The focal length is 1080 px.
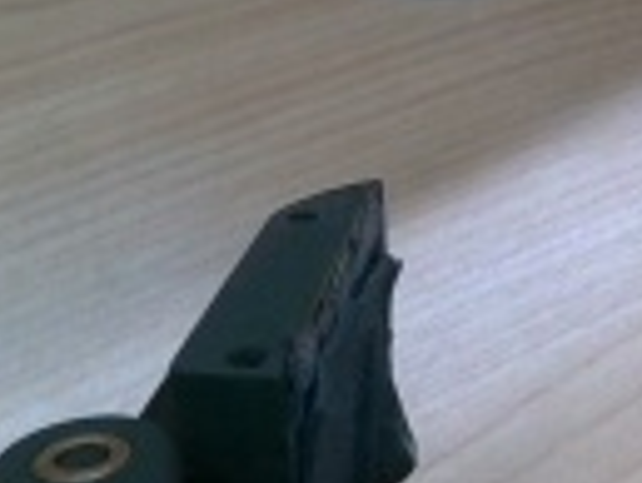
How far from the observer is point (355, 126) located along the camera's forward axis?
180 millimetres

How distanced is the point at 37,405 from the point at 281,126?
0.056 metres

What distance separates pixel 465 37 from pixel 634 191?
0.132 feet

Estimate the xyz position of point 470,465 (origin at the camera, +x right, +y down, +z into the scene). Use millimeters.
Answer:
(23, 33, 160)

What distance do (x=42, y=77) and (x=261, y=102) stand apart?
0.109ft

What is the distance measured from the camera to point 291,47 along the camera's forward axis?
7.29 inches

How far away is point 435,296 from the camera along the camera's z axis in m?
0.170

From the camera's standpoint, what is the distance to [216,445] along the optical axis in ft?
0.253

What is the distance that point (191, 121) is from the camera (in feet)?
0.584

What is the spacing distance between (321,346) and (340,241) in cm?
1.5

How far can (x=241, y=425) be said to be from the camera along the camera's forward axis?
0.250 feet

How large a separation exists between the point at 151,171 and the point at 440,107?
48 millimetres

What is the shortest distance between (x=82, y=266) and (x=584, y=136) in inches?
3.31

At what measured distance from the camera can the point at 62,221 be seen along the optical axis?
0.557 feet

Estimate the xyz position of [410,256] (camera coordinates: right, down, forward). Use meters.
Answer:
(0.015, 0.002, 0.172)

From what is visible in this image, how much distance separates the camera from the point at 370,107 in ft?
0.597

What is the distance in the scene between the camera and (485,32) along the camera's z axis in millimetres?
190

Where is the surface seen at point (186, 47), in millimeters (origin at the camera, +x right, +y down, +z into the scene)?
(-21, -31, 183)
